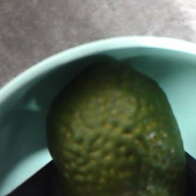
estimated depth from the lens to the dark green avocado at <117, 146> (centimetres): 8
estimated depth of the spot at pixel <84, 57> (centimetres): 10
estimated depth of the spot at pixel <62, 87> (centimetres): 10
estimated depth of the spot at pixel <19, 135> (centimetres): 11
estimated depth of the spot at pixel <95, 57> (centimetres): 10
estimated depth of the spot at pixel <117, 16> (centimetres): 13
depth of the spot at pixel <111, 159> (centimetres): 8
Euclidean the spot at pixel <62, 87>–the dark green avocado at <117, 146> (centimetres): 3
